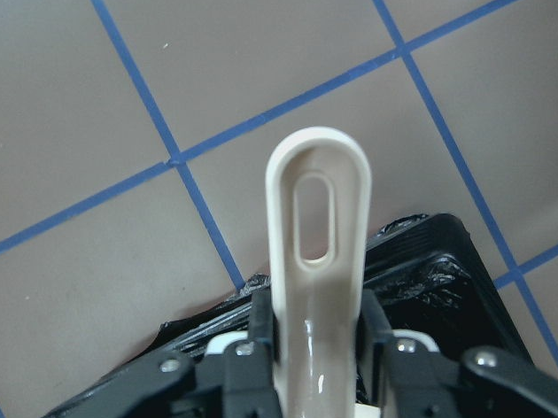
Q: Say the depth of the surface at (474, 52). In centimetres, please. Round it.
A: Somewhere near 40 cm.
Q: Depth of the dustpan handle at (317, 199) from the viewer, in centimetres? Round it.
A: It's roughly 38 cm from the lens.
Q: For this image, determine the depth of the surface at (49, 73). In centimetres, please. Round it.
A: It's 38 cm away.
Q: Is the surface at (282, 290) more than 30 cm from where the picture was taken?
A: no
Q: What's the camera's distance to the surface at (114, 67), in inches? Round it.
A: Close to 15 in.
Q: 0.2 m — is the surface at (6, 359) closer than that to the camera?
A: no
